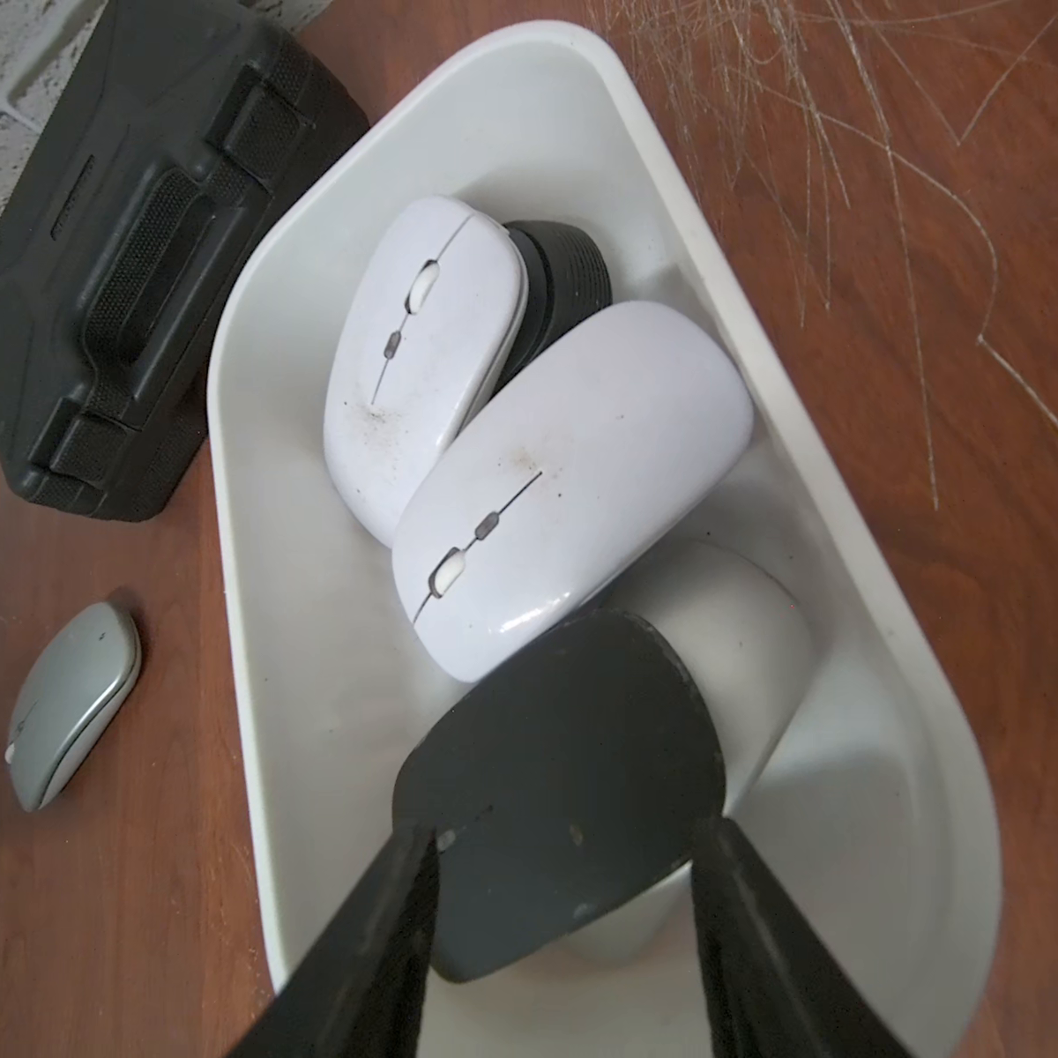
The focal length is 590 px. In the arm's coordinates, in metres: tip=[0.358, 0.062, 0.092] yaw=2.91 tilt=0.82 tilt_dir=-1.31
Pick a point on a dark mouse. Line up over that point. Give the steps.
Dark mouse: at (555, 761)
Going straight down, the gripper lands at: (637, 818)
Error right in the picture ~ -0.019 m
Error up in the picture ~ 0.010 m
Picture right, in the arm's axes = (cos(yaw), sin(yaw)) = (cos(2.91), sin(2.91)) = (-0.973, 0.230)
Picture up, in the arm's axes = (-sin(yaw), cos(yaw)) = (-0.230, -0.973)
Move = error right * picture right + error up * picture up = -0.019 * (-0.973, 0.230) + 0.010 * (-0.230, -0.973) = (0.016, -0.014) m
Goal = tip + move = (0.358, 0.062) + (0.016, -0.014) = (0.374, 0.048) m
Distance to move = sqrt(0.016**2 + (-0.014)**2) = 0.021 m
Lined up to begin with (within 0.02 m)? 0.021 >= 0.02, so no
